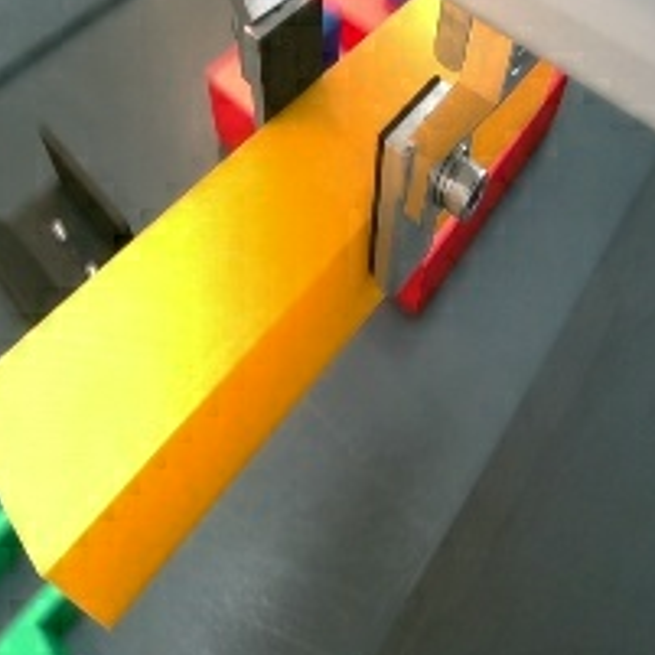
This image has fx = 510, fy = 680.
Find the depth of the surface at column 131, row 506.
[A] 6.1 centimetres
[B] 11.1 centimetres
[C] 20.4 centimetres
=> B
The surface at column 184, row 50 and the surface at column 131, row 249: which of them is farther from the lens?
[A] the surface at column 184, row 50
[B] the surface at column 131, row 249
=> A
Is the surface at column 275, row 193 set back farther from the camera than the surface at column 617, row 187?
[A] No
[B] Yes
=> A
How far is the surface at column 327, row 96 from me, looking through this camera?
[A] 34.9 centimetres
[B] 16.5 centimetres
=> B
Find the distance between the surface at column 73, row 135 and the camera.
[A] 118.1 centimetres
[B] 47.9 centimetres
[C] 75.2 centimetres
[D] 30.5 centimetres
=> B
